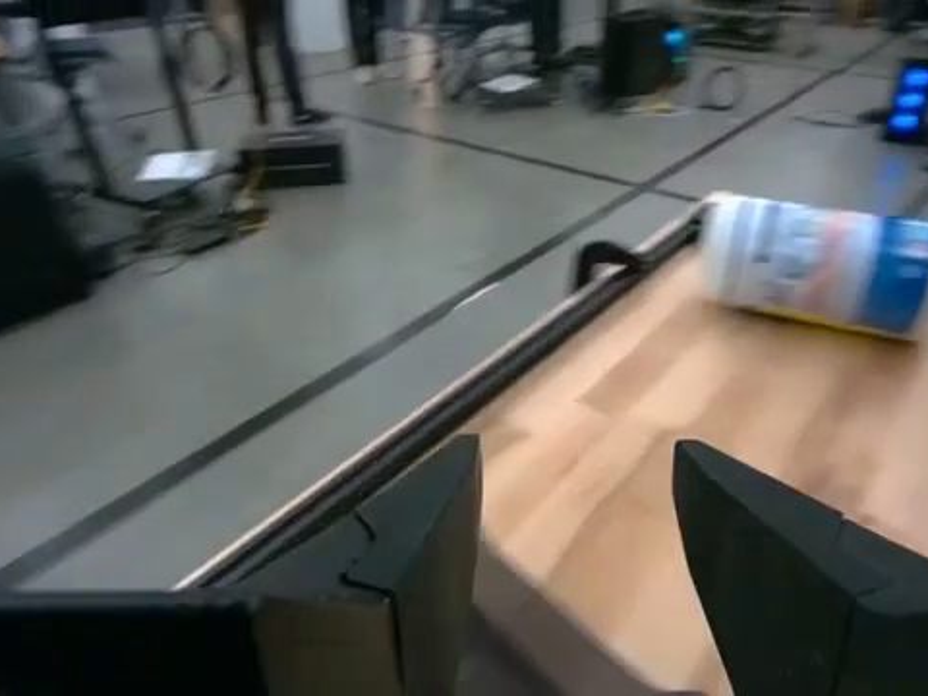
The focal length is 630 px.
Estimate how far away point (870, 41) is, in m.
5.252
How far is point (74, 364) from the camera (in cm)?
198.0
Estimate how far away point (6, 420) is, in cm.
176.2
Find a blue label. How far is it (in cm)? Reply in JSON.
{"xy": [909, 248], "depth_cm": 52.5}
